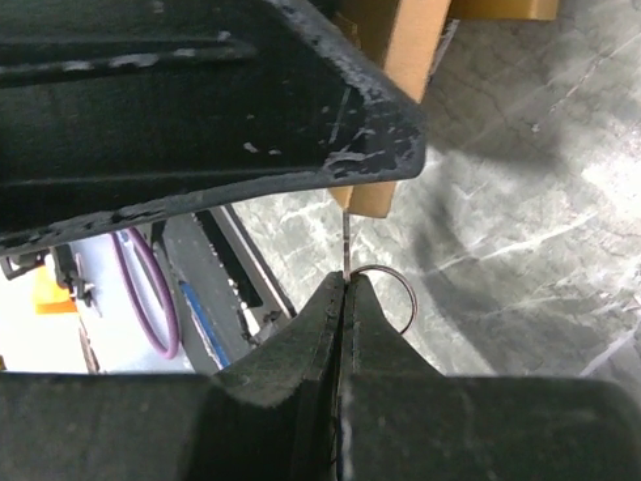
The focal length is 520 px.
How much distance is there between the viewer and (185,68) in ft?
0.257

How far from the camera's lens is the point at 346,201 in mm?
102

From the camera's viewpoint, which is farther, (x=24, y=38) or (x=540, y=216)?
(x=540, y=216)

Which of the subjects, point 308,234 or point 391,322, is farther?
point 308,234

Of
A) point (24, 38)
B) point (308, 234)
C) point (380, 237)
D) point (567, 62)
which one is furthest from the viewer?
point (308, 234)

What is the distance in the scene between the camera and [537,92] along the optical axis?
4.35 inches

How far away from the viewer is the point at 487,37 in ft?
0.386

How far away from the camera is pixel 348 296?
12.4 centimetres

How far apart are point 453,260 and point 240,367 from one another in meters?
0.082

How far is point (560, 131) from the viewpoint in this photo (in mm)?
108

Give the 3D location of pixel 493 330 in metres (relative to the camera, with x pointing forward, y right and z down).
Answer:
(0.139, 0.048, 0.025)

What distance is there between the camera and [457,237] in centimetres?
14.2

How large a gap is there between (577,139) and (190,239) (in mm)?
260

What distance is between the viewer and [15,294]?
8.095 feet

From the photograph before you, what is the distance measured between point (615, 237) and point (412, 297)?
70 millimetres

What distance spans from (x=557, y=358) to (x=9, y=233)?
11.7 cm

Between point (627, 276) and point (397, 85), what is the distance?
6.5 centimetres

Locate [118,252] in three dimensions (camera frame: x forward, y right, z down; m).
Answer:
(0.480, -0.181, 0.011)

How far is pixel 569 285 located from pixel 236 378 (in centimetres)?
8.1

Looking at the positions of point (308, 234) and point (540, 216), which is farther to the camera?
point (308, 234)

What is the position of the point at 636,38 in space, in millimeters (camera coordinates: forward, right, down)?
(91, 60, -38)

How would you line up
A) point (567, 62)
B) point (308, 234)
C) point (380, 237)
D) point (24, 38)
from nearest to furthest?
point (24, 38), point (567, 62), point (380, 237), point (308, 234)

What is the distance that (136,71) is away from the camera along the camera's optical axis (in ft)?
0.250
